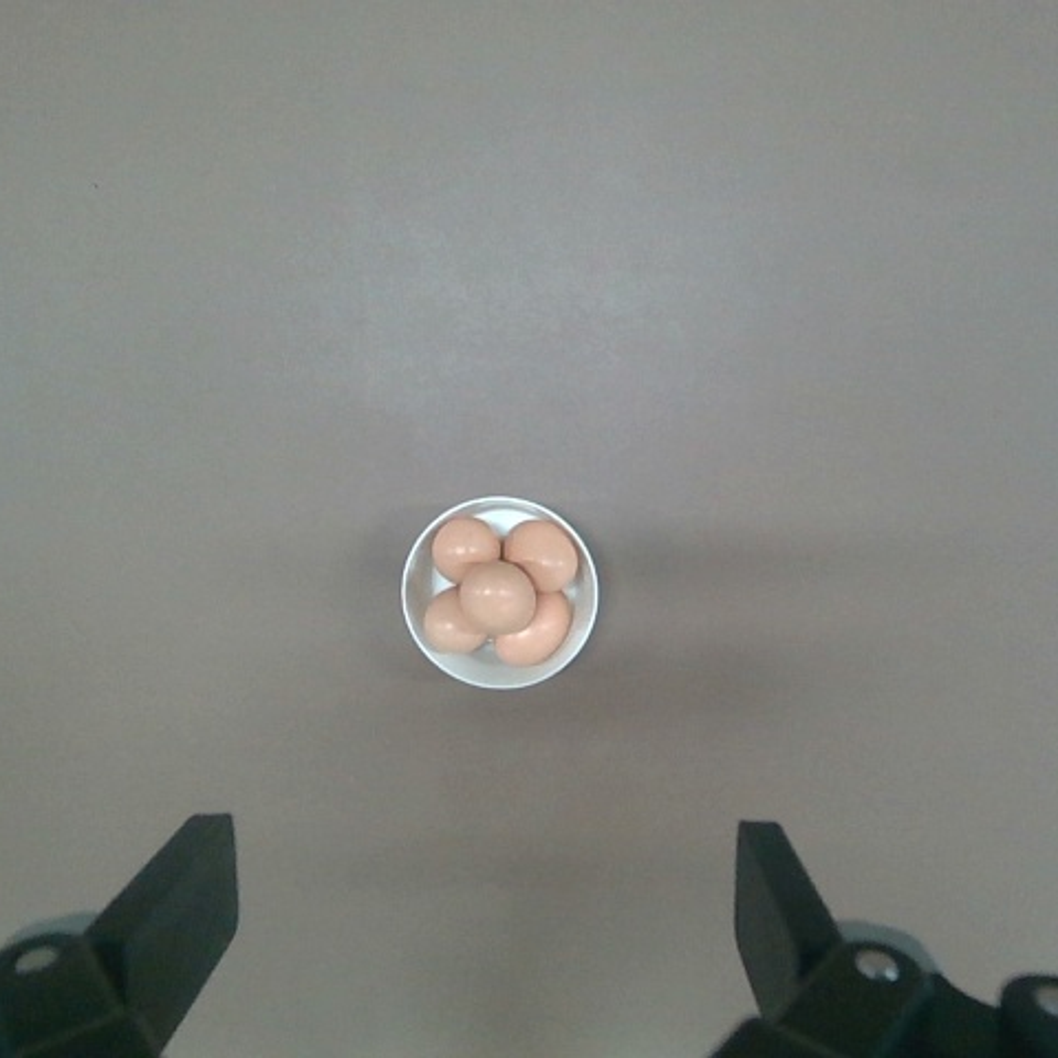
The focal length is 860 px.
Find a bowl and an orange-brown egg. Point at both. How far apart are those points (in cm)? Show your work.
Bowl: at (503, 512), depth ≈ 54.0 cm
Orange-brown egg: at (536, 640), depth ≈ 51.8 cm
Difference in the image plane ≈ 8.1 cm
Depth difference = 54.0 - 51.8 = 2.2 cm
Straight-line distance = √(difference in the image plane² + depth difference²) = √(8.1² + 2.2²) = 8.4 cm
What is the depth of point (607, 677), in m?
0.570
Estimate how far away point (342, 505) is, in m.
0.556
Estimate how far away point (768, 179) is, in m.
0.521
